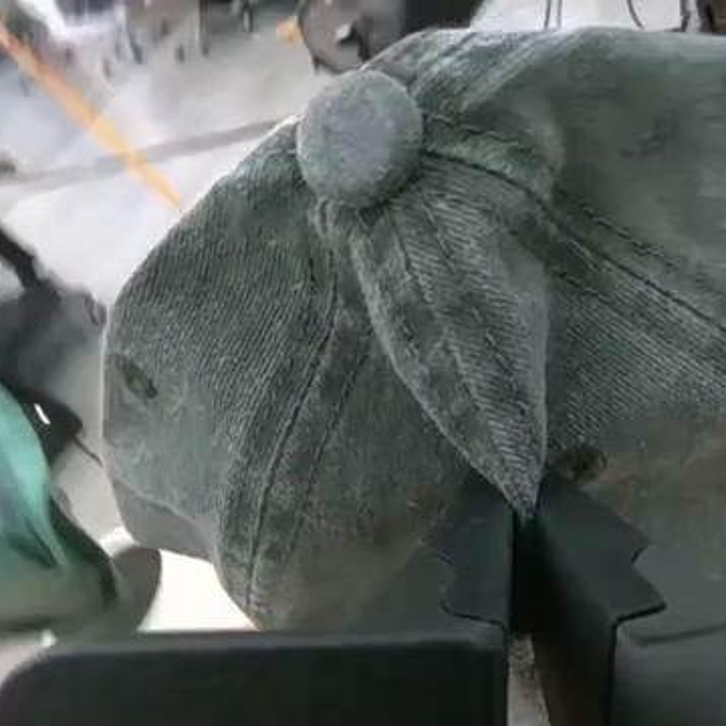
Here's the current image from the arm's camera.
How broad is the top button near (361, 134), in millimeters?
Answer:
18 mm
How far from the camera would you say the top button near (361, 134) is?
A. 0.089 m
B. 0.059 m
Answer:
A. 0.089 m
